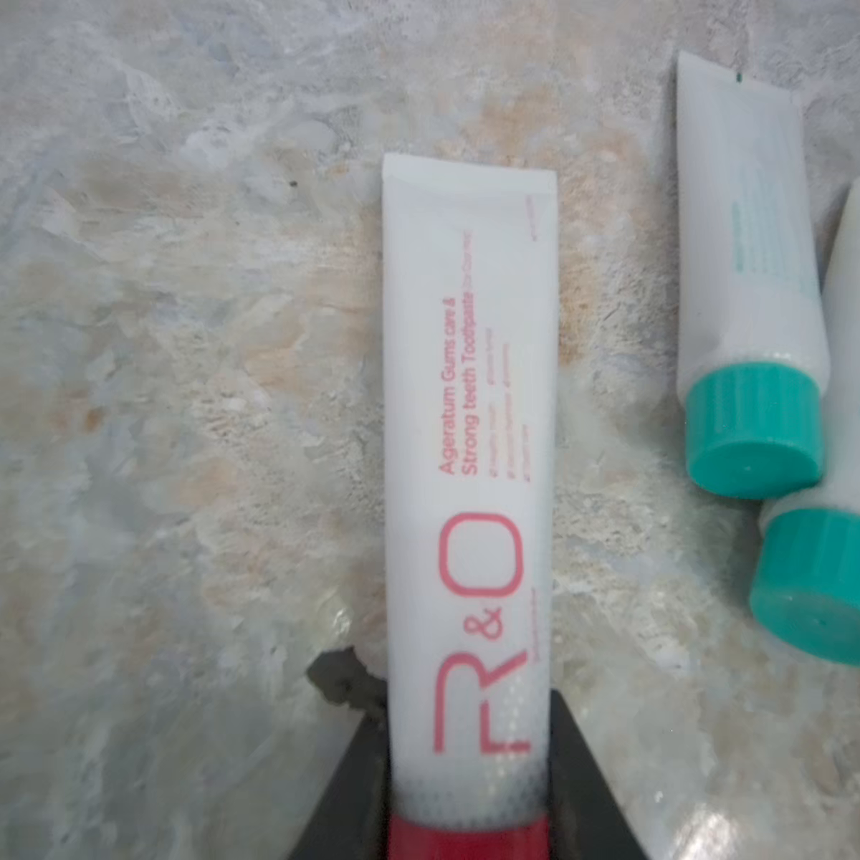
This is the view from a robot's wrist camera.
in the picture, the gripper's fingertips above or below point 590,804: above
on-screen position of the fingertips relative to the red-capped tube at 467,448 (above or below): below
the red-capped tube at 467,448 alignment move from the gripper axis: left: 0.001 metres, then up: 0.046 metres
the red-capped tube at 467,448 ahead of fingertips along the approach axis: 0.015 metres
